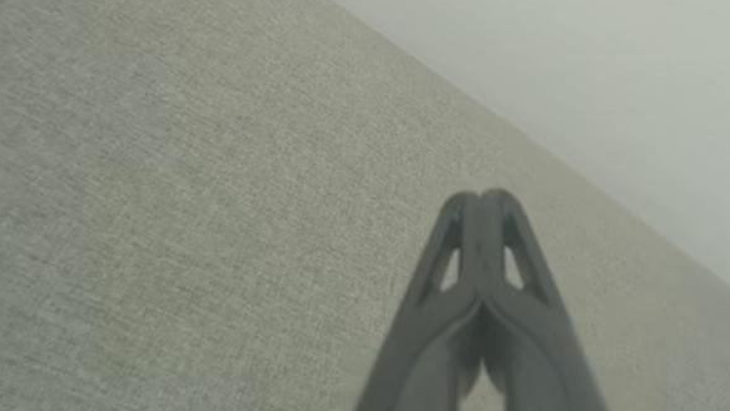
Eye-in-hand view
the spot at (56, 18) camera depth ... 25.9 centimeters.
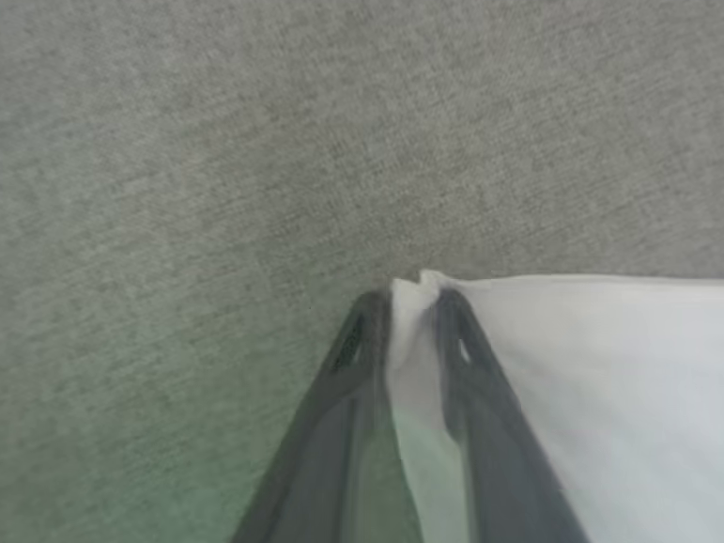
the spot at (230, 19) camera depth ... 9.3 centimeters.
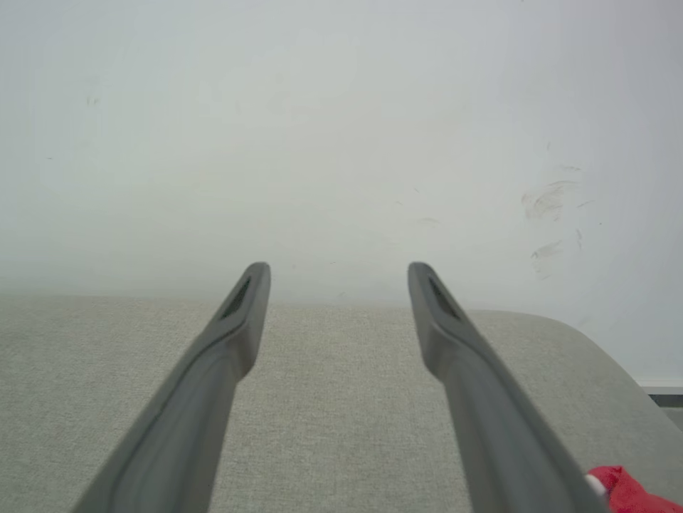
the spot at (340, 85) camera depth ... 51.0 centimeters.
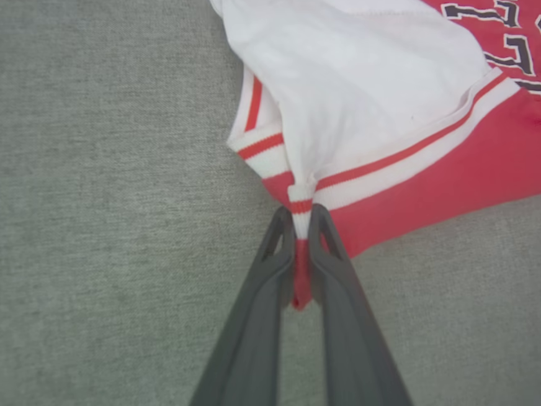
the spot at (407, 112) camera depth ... 13.8 centimeters.
